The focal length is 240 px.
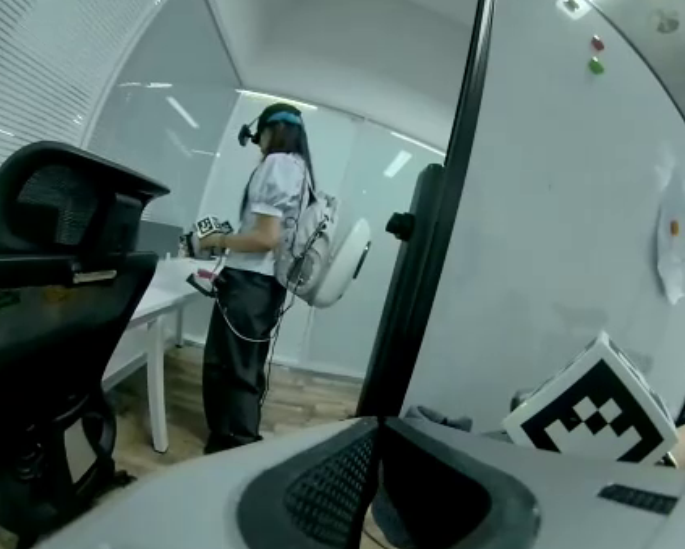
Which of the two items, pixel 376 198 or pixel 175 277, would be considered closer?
pixel 175 277

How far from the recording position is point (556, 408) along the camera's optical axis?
0.080 metres

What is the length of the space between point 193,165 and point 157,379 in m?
1.852

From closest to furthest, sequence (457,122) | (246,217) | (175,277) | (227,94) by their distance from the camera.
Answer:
(457,122)
(246,217)
(175,277)
(227,94)

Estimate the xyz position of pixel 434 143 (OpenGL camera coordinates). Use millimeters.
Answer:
(846, 1284, -2118)

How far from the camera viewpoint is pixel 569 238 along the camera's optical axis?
21.6 cm

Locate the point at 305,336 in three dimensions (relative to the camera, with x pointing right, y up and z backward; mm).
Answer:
(-324, -519, -2040)

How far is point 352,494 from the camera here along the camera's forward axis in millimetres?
74

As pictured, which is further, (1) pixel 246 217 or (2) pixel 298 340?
(2) pixel 298 340

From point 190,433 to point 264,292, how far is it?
0.951m

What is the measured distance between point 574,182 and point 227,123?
2557 millimetres

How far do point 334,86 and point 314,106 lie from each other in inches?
10.56

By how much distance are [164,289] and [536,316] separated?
1304 millimetres

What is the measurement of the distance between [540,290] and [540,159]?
15.0 centimetres

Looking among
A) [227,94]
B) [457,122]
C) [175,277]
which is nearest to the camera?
[457,122]

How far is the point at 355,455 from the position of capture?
7.8 centimetres

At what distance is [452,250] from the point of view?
20.9cm

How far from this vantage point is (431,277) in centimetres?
20.6

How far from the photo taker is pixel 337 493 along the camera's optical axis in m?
0.068

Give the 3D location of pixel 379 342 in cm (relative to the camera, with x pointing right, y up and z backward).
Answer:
(3.3, -6.2, -21.4)

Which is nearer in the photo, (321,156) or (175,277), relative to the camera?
(175,277)

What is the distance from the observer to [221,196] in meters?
2.055

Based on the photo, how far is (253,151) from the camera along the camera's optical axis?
81.05 inches
